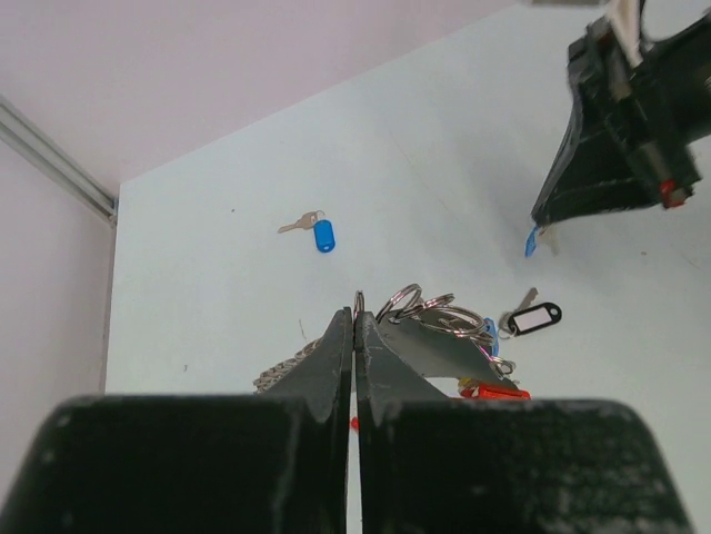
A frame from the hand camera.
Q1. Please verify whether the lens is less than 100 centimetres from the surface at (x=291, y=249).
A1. yes

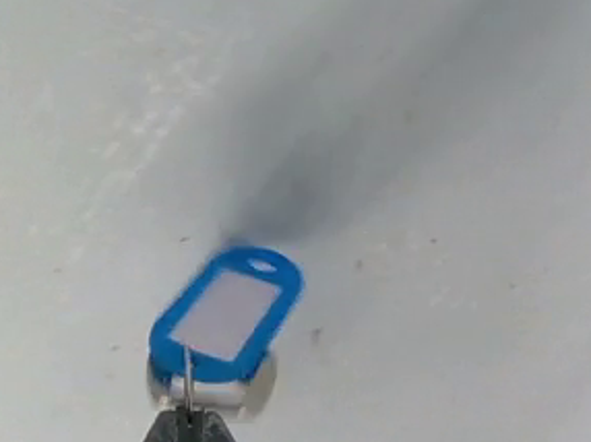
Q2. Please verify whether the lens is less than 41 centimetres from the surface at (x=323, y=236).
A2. yes

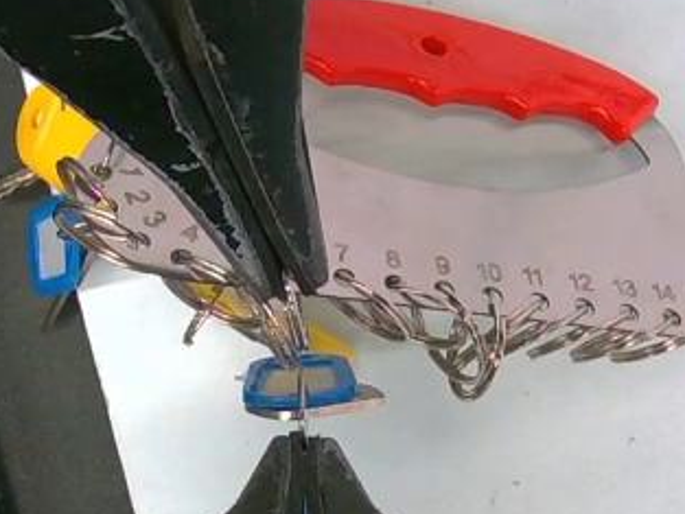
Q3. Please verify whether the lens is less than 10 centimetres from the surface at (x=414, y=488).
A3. no

